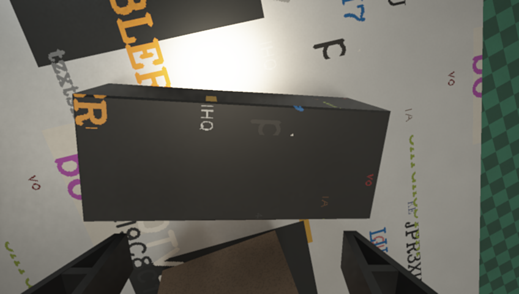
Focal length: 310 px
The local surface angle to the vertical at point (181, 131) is 90°.
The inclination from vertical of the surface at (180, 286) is 0°.
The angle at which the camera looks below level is 71°.
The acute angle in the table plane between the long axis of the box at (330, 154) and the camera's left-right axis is 4°.
